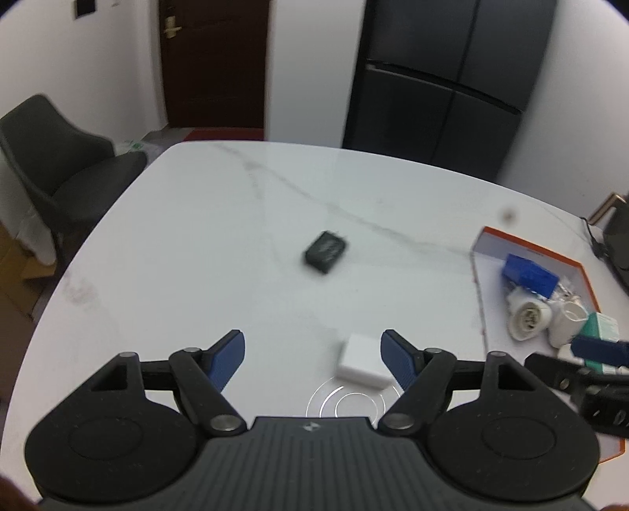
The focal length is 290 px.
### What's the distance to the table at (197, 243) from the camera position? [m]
0.350 m

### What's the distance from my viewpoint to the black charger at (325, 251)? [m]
0.335 m

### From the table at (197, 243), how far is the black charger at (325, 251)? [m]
0.162 m

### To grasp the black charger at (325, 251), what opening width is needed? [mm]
52 mm

